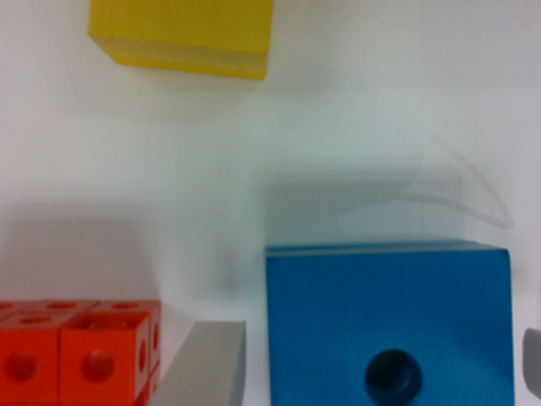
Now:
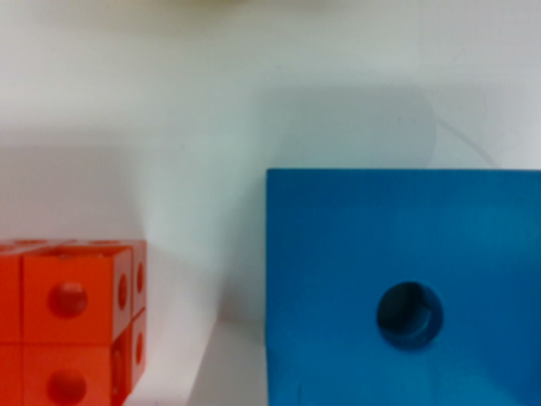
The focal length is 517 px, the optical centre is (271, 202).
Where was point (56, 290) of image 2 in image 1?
[87, 357]
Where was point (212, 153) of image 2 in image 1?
[219, 223]
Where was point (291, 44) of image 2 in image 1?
[289, 128]
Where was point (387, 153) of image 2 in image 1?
[374, 223]
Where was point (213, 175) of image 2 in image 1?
[220, 242]
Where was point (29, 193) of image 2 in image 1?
[59, 259]
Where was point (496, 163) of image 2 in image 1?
[470, 232]
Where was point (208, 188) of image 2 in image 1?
[216, 254]
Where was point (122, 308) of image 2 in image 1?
[142, 370]
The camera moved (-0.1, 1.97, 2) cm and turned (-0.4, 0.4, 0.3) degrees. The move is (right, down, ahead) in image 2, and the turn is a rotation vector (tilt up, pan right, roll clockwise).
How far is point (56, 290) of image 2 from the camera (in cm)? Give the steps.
Same point in image 1: (87, 357)
Lens distortion: small
Corrected for the turn = (87, 357) rotated by (0.4, -0.4, -0.3) degrees = (84, 354)
Disparity in y = 354 - 290 = 64 px
Pixels from centre = 354 - 202 = 152 px
Depth = (focal length * move down - pixels from centre * move ahead) / disparity = (517 * 1.97 - 152 * 2) / 64 = (1018.49 - 304) / 64 = 714.49 / 64 = 11.2 cm
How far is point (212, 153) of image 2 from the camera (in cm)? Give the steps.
Same point in image 1: (219, 223)
Lens distortion: small
Corrected for the turn = (219, 223) rotated by (0.4, -0.4, -0.3) degrees = (215, 220)
Disparity in y = 220 - 153 = 67 px
Pixels from centre = 220 - 202 = 18 px
Depth = (focal length * move down - pixels from centre * move ahead) / disparity = (517 * 1.97 - 18 * 2) / 67 = (1018.49 - 36) / 67 = 982.49 / 67 = 14.7 cm
